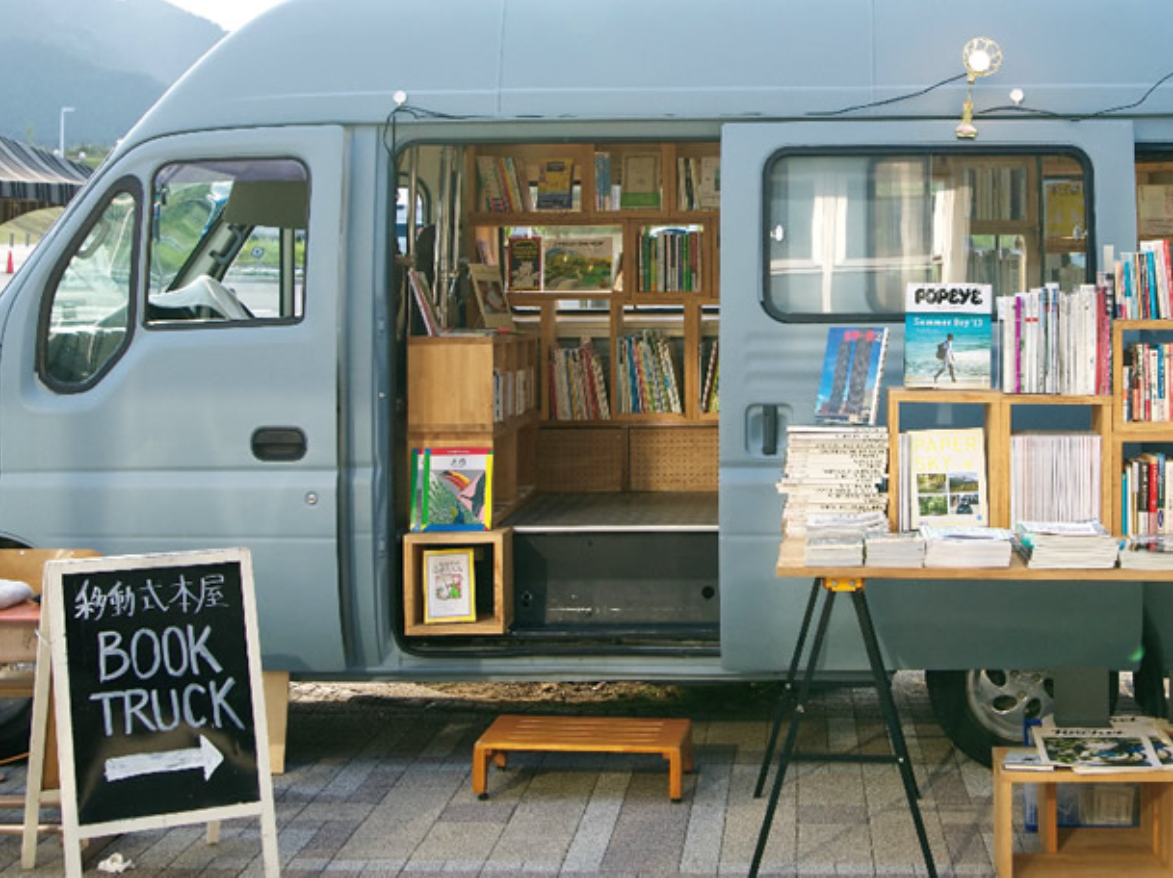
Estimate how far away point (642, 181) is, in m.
7.406
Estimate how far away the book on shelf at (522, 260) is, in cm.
779.7
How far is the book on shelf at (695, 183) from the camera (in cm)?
731.2
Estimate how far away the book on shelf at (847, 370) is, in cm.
524.2
